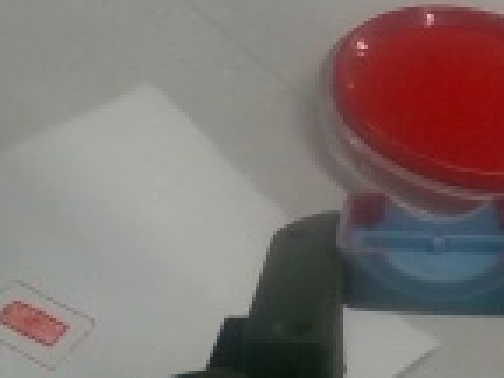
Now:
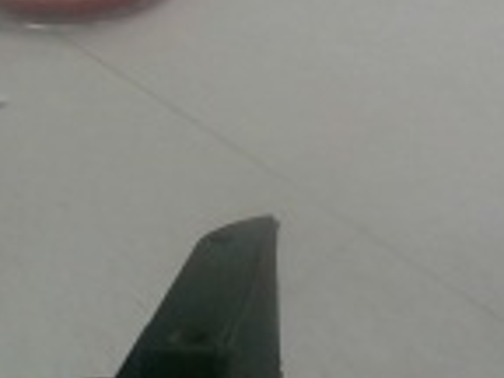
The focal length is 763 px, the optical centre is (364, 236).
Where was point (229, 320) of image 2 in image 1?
on the gripper
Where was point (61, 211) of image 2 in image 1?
out of view
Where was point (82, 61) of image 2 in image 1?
out of view
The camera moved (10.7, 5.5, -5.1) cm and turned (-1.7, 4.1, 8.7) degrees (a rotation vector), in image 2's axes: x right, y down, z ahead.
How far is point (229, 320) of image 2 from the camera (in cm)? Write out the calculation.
Match in image 1: it moves with the camera, so can't triangulate
Depth ~ 7.6 cm
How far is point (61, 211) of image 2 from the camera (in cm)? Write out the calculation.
Match in image 1: out of view, so can't triangulate
Depth ~ 18.8 cm
